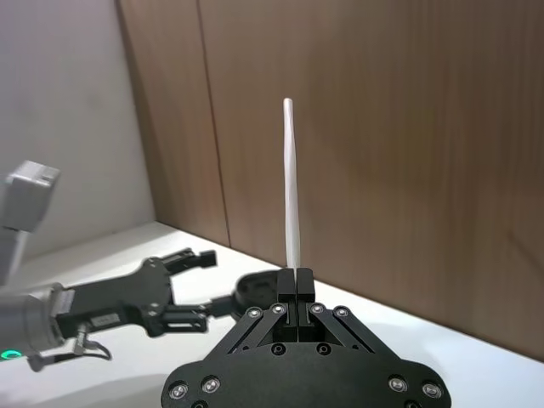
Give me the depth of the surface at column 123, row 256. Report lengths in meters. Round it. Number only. 0.75
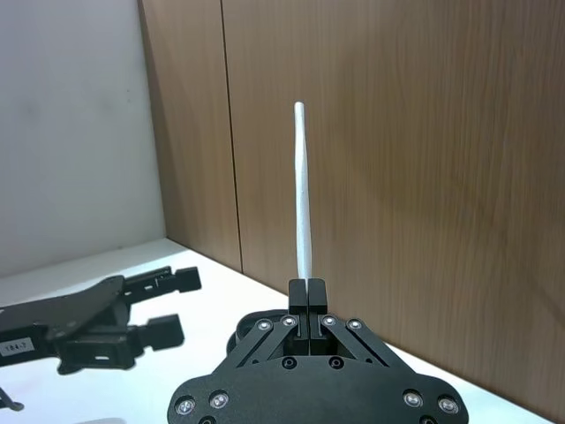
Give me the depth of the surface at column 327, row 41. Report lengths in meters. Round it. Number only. 0.42
